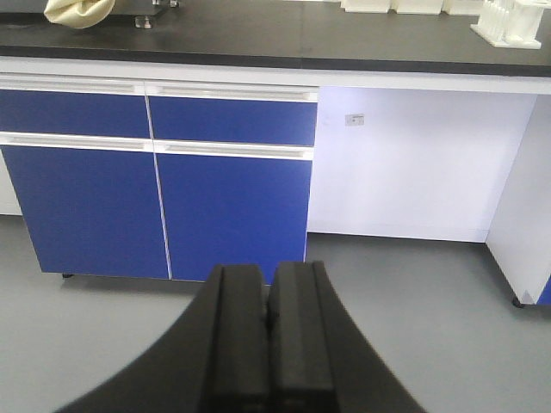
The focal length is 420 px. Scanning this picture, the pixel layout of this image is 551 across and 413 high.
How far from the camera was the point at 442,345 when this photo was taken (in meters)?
1.14

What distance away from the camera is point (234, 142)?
100.7 centimetres

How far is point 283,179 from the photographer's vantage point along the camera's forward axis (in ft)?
3.43

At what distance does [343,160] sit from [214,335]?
4.355 feet

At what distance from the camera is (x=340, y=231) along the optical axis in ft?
4.99

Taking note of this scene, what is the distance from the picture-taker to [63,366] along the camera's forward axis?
1090 mm

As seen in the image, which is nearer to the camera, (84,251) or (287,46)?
(287,46)

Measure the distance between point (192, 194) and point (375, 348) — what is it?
0.63 meters

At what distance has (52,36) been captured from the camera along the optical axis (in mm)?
981

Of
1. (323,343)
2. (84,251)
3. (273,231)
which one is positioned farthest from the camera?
(84,251)

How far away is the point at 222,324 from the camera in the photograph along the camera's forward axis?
0.09m

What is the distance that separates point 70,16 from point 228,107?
408 millimetres

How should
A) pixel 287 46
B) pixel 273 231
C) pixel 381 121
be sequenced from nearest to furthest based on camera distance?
1. pixel 287 46
2. pixel 273 231
3. pixel 381 121

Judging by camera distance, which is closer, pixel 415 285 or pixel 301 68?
pixel 301 68

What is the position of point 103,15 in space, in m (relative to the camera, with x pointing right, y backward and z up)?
(-0.379, -0.996, 0.398)

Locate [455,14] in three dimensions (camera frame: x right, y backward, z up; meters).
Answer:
(0.562, -1.284, 0.517)

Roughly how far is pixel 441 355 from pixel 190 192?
0.77m

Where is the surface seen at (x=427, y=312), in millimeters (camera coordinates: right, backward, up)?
(461, -1238, -362)

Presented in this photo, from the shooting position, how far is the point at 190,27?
1.09 m

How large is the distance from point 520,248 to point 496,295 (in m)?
0.16

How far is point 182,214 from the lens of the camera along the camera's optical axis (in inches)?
44.33

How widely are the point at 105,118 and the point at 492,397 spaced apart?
113.0 cm
